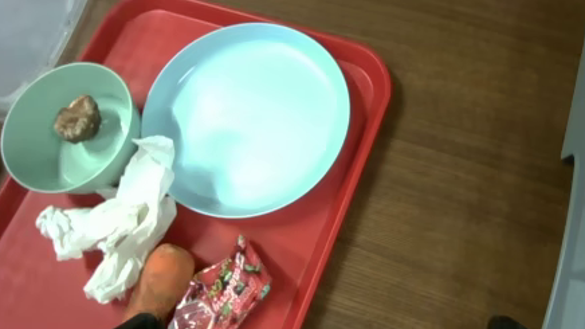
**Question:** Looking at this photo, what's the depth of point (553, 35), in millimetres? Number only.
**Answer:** 382

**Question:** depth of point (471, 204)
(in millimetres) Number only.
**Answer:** 344

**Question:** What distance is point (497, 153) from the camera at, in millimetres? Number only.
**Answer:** 355

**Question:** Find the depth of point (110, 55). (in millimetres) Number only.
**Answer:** 455

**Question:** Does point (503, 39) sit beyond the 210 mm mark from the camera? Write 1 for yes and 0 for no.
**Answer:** 1

